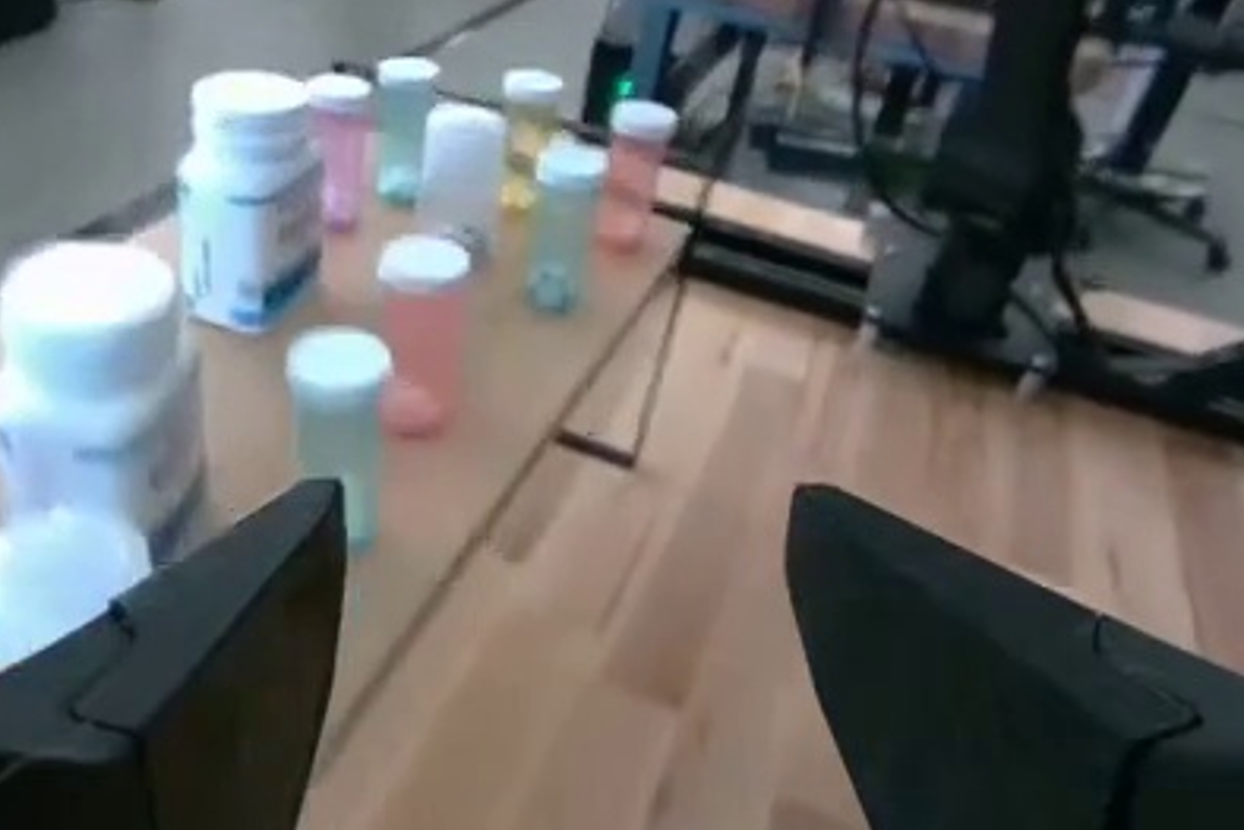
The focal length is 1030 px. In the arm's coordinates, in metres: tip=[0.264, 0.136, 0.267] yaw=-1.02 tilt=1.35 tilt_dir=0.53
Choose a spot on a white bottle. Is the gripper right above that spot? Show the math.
White bottle: at (251, 171)
Where the gripper would land: below the image
Error right in the image ≈ -0.085 m
Error up in the image ≈ 0.236 m
Image right, in the arm's axes = (cos(yaw), sin(yaw)) = (cos(-1.02), sin(-1.02)) = (0.523, -0.852)
Image up, in the arm's axes = (-sin(yaw), cos(yaw)) = (0.852, 0.523)
Move = error right × image right + error up × image up = -0.085 × (0.523, -0.852) + 0.236 × (0.852, 0.523) = (0.157, 0.196) m
Goal = tip + move = (0.264, 0.136) + (0.157, 0.196) = (0.421, 0.332) m
Distance to move = √(0.157² + 0.196²) = 0.251 m
Lined up (within 0.02 m)? 0.251 ≥ 0.02, so no
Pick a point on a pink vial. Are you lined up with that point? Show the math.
Pink vial: at (427, 263)
Where the gripper would land: below the image
Error right in the image ≈ -0.023 m
Error up in the image ≈ 0.190 m
Image right, in the arm's axes = (cos(yaw), sin(yaw)) = (cos(-1.02), sin(-1.02)) = (0.523, -0.852)
Image up, in the arm's axes = (-sin(yaw), cos(yaw)) = (0.852, 0.523)
Move = error right × image right + error up × image up = -0.023 × (0.523, -0.852) + 0.190 × (0.852, 0.523) = (0.150, 0.119) m
Goal = tip + move = (0.264, 0.136) + (0.150, 0.119) = (0.414, 0.255) m
Distance to move = √(0.150² + 0.119²) = 0.191 m
Lined up (within 0.02 m)? 0.191 ≥ 0.02, so no
